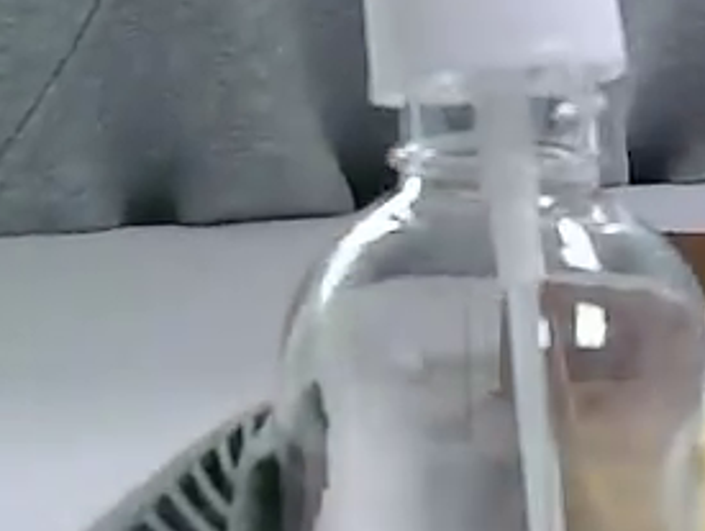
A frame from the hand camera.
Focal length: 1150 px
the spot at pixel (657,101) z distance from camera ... 0.485 metres
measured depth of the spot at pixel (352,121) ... 0.467 metres
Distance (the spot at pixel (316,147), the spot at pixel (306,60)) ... 0.042 metres
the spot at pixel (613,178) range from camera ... 0.503 metres
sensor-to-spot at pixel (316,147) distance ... 0.473 metres
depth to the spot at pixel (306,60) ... 0.444 metres
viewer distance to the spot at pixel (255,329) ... 0.421 metres
